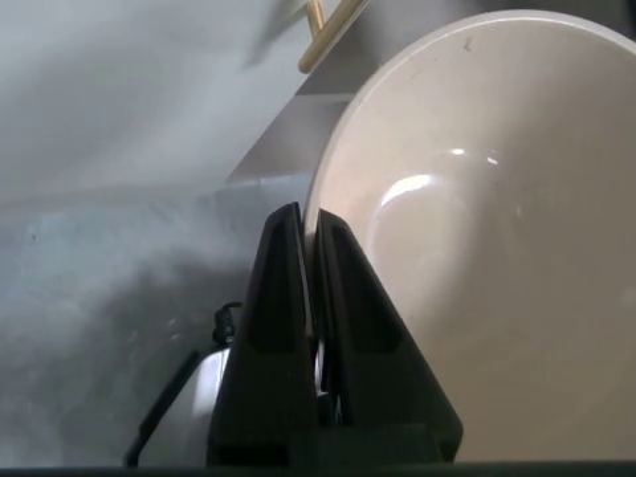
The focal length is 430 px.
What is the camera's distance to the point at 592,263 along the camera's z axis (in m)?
0.18

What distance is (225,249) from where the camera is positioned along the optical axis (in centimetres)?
80.2

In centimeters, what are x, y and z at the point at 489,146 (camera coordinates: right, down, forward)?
(6.7, -3.6, 17.7)

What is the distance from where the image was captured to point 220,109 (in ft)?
1.24

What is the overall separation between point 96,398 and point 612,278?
0.74m

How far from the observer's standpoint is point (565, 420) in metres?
0.16

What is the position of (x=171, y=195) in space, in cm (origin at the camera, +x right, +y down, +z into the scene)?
(-22.7, -6.7, 65.0)

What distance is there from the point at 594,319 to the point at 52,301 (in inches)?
28.77

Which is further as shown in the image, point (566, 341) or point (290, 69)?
point (290, 69)

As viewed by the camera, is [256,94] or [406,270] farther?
[256,94]

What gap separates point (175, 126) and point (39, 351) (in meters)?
0.50

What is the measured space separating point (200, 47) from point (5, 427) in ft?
2.24

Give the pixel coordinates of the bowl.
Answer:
[514,252]

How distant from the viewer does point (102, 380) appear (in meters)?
0.69

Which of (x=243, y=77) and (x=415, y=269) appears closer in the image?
(x=415, y=269)

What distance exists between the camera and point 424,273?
7.16 inches

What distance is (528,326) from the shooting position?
0.18 meters

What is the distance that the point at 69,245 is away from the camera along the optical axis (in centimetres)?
68.1
